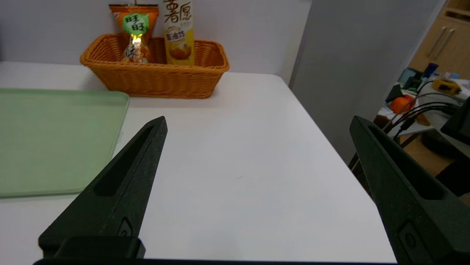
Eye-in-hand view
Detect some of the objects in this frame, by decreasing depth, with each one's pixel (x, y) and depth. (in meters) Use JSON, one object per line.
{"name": "brown wicker basket", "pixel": [103, 56], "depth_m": 0.523}
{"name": "yellow snack box", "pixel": [178, 17], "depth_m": 0.472}
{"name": "green tray", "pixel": [51, 141], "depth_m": 0.378}

